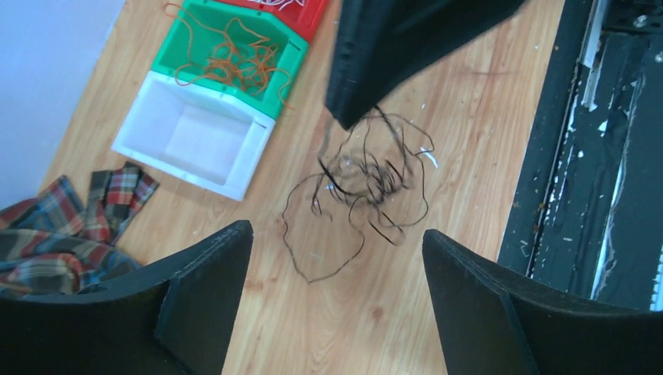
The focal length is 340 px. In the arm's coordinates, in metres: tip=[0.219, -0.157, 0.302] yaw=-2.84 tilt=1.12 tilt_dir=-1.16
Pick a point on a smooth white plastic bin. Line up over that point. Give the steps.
Smooth white plastic bin: at (194, 133)
Going straight down, the gripper lands at: (389, 259)
Gap right in the picture ≈ -0.293 m
Gap up in the picture ≈ 0.185 m
Picture right, in the arm's axes = (cos(yaw), sin(yaw)) = (cos(-2.84), sin(-2.84)) = (-0.955, -0.297)
Picture up, in the arm's axes = (-sin(yaw), cos(yaw)) = (0.297, -0.955)
Move = gap right × picture right + gap up × picture up = -0.293 × (-0.955, -0.297) + 0.185 × (0.297, -0.955) = (0.335, -0.090) m
New position = tip + move = (0.219, -0.157) + (0.335, -0.090) = (0.554, -0.247) m
Length of the move = √(0.335² + (-0.090)²) = 0.347 m
Lined up before the move (within 0.02 m)? 0.347 ≥ 0.02, so no
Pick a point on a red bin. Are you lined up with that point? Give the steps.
Red bin: at (302, 17)
Going straight down, the gripper lands at: (389, 259)
Gap right in the picture ≈ -0.110 m
Gap up in the picture ≈ 0.324 m
Picture right, in the arm's axes = (cos(yaw), sin(yaw)) = (cos(-2.84), sin(-2.84)) = (-0.955, -0.297)
Picture up, in the arm's axes = (-sin(yaw), cos(yaw)) = (0.297, -0.955)
Move = gap right × picture right + gap up × picture up = -0.110 × (-0.955, -0.297) + 0.324 × (0.297, -0.955) = (0.201, -0.277) m
New position = tip + move = (0.219, -0.157) + (0.201, -0.277) = (0.420, -0.434) m
Length of the move = √(0.201² + (-0.277)²) = 0.342 m
Lined up (within 0.02 m)? 0.342 ≥ 0.02, so no
